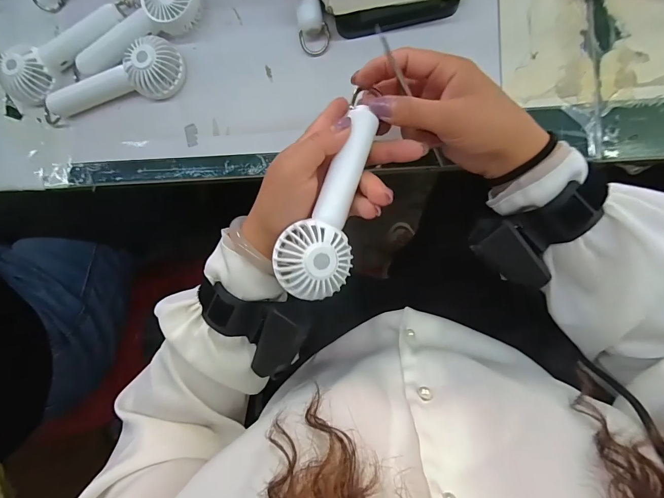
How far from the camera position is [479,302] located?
13.73 inches

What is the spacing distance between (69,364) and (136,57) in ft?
1.513

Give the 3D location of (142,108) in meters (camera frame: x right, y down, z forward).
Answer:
(-0.203, -0.152, 0.363)

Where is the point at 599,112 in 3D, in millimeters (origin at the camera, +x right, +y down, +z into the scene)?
(241, -124, 316)

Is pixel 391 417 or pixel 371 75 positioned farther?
pixel 371 75

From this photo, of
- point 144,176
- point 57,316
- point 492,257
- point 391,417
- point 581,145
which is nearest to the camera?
point 391,417

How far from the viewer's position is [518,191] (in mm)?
264

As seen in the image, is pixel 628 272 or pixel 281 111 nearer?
pixel 628 272

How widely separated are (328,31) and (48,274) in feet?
1.817

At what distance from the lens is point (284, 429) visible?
0.212m

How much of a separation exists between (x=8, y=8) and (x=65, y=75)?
122 millimetres

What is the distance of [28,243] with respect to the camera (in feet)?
1.875

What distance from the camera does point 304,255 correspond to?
237 millimetres

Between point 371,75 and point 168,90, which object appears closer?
point 371,75

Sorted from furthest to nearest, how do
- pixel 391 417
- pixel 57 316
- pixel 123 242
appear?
pixel 123 242
pixel 57 316
pixel 391 417

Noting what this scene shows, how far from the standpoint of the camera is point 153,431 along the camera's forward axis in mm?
270

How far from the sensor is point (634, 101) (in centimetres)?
31.2

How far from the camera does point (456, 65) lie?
248mm

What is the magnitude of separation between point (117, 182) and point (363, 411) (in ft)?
1.103

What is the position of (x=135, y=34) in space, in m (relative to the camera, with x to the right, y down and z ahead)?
(-0.201, -0.220, 0.344)

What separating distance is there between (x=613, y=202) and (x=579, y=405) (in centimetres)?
14.4

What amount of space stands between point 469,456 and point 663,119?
334 mm

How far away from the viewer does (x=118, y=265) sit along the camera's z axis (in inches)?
25.12
